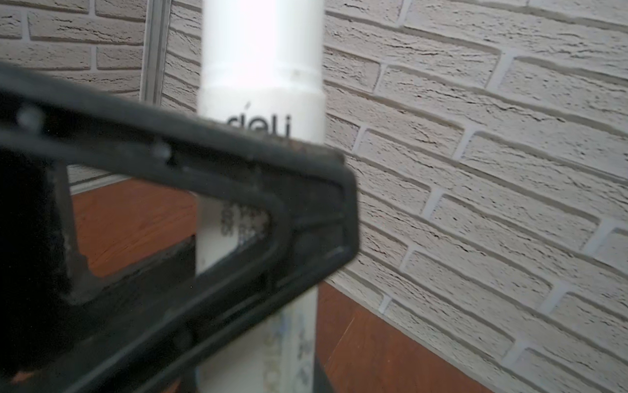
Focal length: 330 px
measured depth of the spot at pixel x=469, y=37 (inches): 18.3
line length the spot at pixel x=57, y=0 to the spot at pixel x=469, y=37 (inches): 24.6
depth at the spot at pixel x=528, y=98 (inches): 18.1
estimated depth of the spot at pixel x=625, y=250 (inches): 18.5
